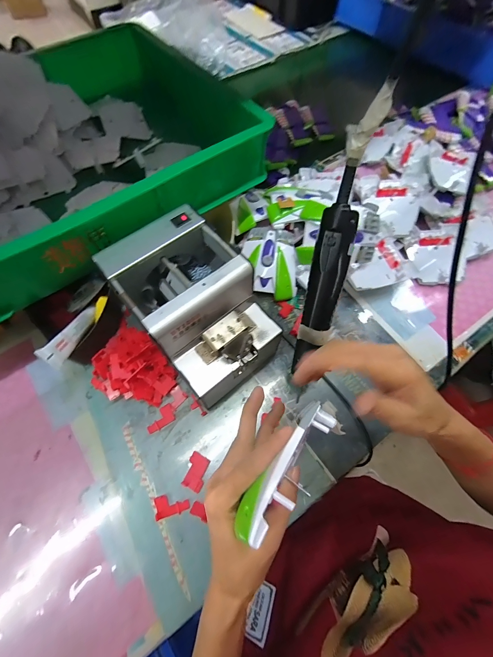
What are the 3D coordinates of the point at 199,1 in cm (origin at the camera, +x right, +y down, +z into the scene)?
(-14.7, -101.2, 85.1)

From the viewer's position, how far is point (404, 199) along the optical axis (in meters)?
0.452

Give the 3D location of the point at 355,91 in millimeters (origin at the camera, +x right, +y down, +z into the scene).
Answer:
(365, -792, 920)

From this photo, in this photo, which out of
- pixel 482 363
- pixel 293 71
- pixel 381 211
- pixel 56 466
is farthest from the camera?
pixel 293 71

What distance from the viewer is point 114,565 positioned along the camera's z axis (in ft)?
0.971

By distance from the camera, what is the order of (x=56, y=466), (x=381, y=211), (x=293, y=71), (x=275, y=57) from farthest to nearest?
(x=293, y=71)
(x=275, y=57)
(x=381, y=211)
(x=56, y=466)

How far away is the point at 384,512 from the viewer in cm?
33.8

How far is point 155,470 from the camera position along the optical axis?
1.100 feet

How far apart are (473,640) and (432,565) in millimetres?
61

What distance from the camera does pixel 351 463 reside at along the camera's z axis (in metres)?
0.340

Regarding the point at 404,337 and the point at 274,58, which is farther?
the point at 274,58

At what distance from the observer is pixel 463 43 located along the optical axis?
0.677 m

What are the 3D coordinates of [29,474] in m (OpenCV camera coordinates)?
(-0.262, 0.176, 0.332)

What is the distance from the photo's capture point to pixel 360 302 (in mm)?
436

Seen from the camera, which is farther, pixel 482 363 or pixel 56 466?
pixel 482 363

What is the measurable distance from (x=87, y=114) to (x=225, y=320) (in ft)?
1.364

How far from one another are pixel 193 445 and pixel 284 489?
0.170 metres

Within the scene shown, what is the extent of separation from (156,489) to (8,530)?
16.5 centimetres

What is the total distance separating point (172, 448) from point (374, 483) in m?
0.320

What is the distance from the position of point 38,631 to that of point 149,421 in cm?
21.6

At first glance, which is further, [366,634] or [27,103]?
[27,103]

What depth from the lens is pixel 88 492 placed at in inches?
12.70

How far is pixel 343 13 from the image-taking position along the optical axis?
79.2cm
